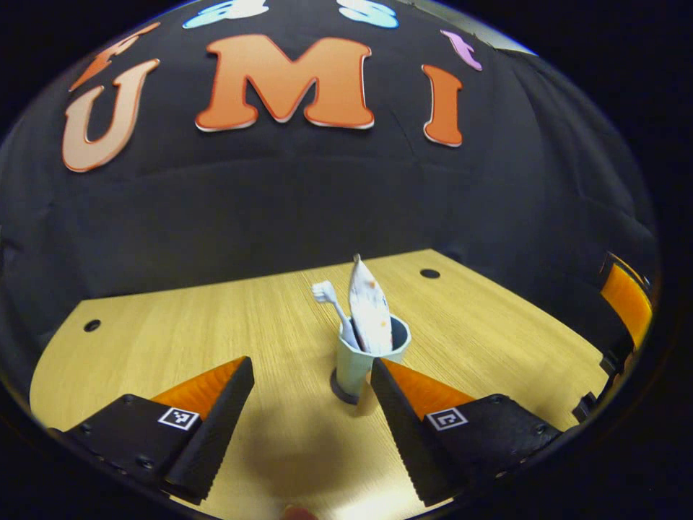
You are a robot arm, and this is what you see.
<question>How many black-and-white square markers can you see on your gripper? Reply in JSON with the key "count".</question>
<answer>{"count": 2}</answer>
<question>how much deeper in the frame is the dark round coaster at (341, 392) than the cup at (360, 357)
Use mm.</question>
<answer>52 mm.</answer>
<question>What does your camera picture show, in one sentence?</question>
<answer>It shows my gripper in front of a pale cup holding a toothbrush and a white tube on a wooden table, with colourful letters on a dark cloth behind.</answer>
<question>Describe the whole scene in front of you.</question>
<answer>A light wooden table stands in front of a dark cloth backdrop decorated with large colourful letters. On the table, a pale cup on a dark round base holds a white toothbrush and a white tube. My two black and orange gripper fingers reach in from the bottom of the view.</answer>
